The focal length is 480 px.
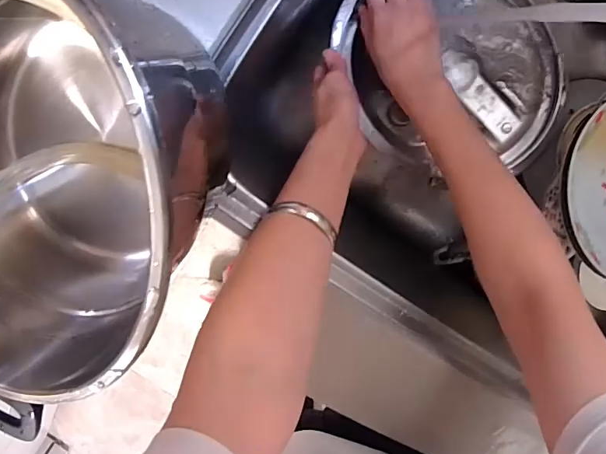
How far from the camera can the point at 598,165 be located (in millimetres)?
397

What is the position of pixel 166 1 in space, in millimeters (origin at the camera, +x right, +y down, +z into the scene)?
(-102, -162, 309)

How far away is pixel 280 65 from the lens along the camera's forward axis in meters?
0.48

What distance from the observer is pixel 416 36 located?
40.4 cm

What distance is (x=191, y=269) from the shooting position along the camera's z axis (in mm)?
379

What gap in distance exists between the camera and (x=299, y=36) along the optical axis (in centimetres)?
46.8

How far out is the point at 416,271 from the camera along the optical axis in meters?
0.48

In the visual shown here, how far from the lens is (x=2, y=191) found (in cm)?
33.1

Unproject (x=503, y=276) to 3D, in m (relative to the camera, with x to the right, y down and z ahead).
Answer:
(0.146, 0.037, 0.328)

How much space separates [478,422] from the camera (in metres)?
0.42

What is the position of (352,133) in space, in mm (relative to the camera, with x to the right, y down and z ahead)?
(42, -80, 402)

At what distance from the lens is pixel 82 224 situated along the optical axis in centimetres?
35.5
